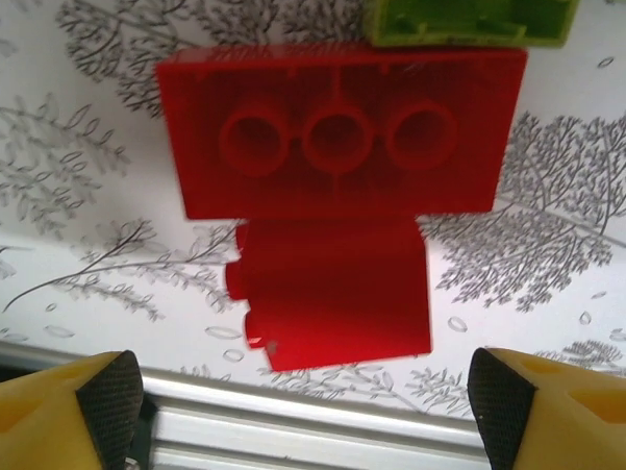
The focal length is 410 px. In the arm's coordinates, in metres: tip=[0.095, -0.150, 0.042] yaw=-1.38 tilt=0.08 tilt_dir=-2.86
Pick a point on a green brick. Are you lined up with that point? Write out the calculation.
Green brick: at (416, 6)
Where the gripper would land: (303, 363)
Offset right in the picture ≈ 0.020 m
Offset up in the picture ≈ 0.073 m
Picture right, in the arm's axes = (cos(yaw), sin(yaw)) = (cos(-1.38), sin(-1.38)) = (0.190, -0.982)
Picture up, in the arm's axes = (-sin(yaw), cos(yaw)) = (0.982, 0.190)
Move = offset right * picture right + offset up * picture up = 0.020 * (0.190, -0.982) + 0.073 * (0.982, 0.190) = (0.075, -0.006) m
New position = tip + move = (0.095, -0.150) + (0.075, -0.006) = (0.170, -0.156) m
Distance to move = sqrt(0.075^2 + (-0.006)^2) = 0.075 m
Lined up (within 0.02 m)? 0.075 >= 0.02, so no
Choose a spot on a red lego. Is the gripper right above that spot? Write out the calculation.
Red lego: at (335, 130)
Where the gripper would land: (303, 363)
Offset right in the picture ≈ 0.008 m
Offset up in the picture ≈ 0.052 m
Picture right, in the arm's axes = (cos(yaw), sin(yaw)) = (cos(-1.38), sin(-1.38)) = (0.190, -0.982)
Picture up, in the arm's axes = (-sin(yaw), cos(yaw)) = (0.982, 0.190)
Move = offset right * picture right + offset up * picture up = 0.008 * (0.190, -0.982) + 0.052 * (0.982, 0.190) = (0.053, 0.002) m
New position = tip + move = (0.095, -0.150) + (0.053, 0.002) = (0.148, -0.148) m
Distance to move = sqrt(0.053^2 + 0.002^2) = 0.053 m
Lined up (within 0.02 m)? 0.053 >= 0.02, so no
